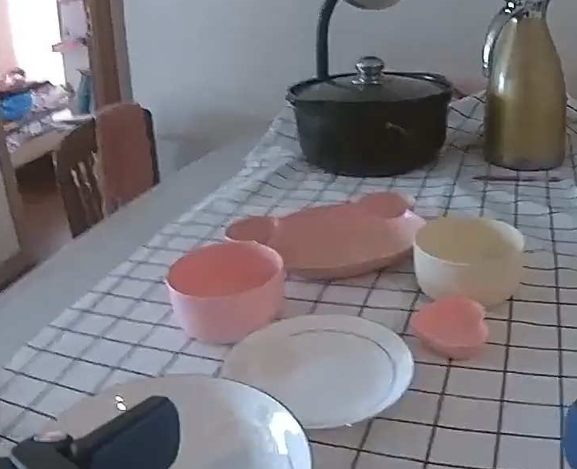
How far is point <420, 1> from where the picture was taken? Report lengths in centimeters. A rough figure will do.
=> approx. 125 cm
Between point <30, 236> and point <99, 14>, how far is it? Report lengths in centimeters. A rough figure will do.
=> approx. 121 cm
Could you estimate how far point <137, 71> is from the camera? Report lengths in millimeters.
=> approx. 1603 mm
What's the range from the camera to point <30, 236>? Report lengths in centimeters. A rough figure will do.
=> approx. 282 cm
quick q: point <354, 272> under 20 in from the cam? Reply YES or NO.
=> NO
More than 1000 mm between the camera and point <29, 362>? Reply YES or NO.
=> NO
